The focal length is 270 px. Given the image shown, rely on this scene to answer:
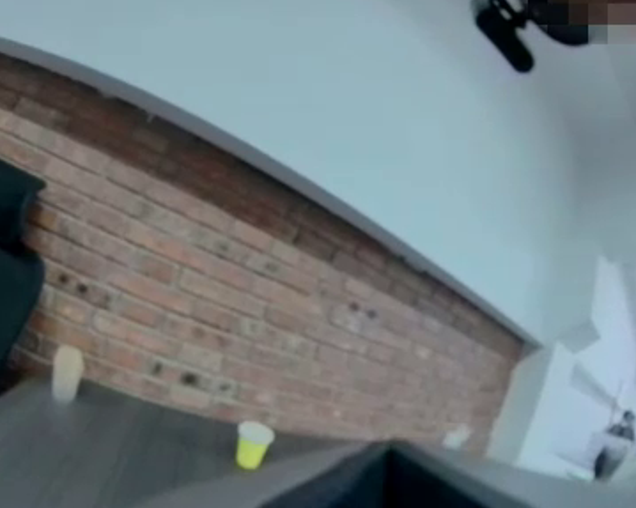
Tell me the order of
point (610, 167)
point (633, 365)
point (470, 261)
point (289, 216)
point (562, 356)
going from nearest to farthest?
point (289, 216) < point (470, 261) < point (562, 356) < point (610, 167) < point (633, 365)

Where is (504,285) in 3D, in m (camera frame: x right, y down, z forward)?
(0.726, 0.103, 0.887)

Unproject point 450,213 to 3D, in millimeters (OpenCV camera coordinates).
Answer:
(418, -145, 801)

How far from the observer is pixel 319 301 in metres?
0.760

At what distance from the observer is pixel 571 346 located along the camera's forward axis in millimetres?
1027

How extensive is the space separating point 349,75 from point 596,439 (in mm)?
2798

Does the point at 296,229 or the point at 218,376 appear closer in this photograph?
the point at 218,376

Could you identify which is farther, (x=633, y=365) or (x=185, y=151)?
(x=633, y=365)

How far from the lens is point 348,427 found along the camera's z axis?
2.439 feet

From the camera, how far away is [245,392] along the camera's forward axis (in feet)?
2.163

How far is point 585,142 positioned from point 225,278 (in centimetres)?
249.0

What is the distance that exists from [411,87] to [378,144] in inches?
10.91

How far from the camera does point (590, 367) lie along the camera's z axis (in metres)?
1.323

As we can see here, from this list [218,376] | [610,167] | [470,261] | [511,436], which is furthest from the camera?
[610,167]

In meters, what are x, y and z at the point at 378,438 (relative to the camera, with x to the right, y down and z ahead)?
(0.186, 0.640, 0.776)

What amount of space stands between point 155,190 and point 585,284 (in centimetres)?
182.4

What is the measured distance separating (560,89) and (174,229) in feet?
7.383

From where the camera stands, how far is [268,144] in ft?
2.026

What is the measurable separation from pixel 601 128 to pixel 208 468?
8.953 ft

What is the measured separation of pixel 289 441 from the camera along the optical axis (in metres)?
0.613

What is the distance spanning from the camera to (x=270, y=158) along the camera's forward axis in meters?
0.627

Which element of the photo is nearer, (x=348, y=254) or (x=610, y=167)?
(x=348, y=254)

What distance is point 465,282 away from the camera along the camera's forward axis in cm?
80.1
